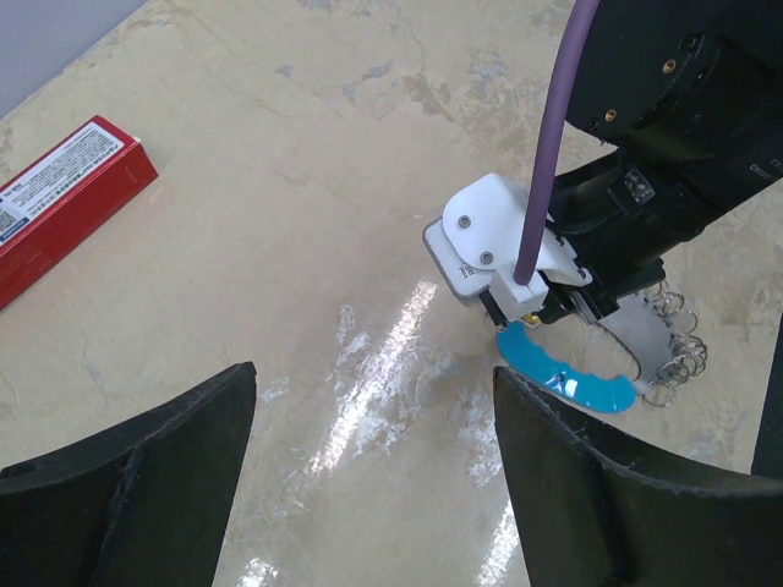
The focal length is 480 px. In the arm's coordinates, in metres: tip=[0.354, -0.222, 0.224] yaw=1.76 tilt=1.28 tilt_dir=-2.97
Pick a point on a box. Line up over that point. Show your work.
Box: pixel (71, 190)
Where the gripper would land: (371, 456)
Gap right in the image: about -0.233 m
Gap up in the image: about 0.188 m
Image right, in the arm's axes = (cos(yaw), sin(yaw)) = (cos(1.76), sin(1.76)) = (-0.188, 0.982)
Image up, in the arm's axes = (-sin(yaw), cos(yaw)) = (-0.982, -0.188)
Move = gap right * image right + gap up * image up = -0.233 * (-0.188, 0.982) + 0.188 * (-0.982, -0.188) = (-0.141, -0.264) m
Goal = tip + move = (0.354, -0.222) + (-0.141, -0.264) = (0.213, -0.486) m
Length of the move = sqrt((-0.141)^2 + (-0.264)^2) = 0.299 m
Lined up before moving (within 0.02 m)? 0.299 >= 0.02, so no
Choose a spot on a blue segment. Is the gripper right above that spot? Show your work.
Blue segment: pixel (613, 396)
Where the gripper would land: (371, 456)
Gap right in the image: about 0.188 m
Gap up in the image: about 0.044 m
Image right, in the arm's axes = (cos(yaw), sin(yaw)) = (cos(1.76), sin(1.76)) = (-0.188, 0.982)
Image up, in the arm's axes = (-sin(yaw), cos(yaw)) = (-0.982, -0.188)
Move = gap right * image right + gap up * image up = 0.188 * (-0.188, 0.982) + 0.044 * (-0.982, -0.188) = (-0.079, 0.176) m
Goal = tip + move = (0.354, -0.222) + (-0.079, 0.176) = (0.275, -0.046) m
Length of the move = sqrt((-0.079)^2 + 0.176^2) = 0.193 m
Lined up (within 0.02 m)? 0.193 >= 0.02, so no
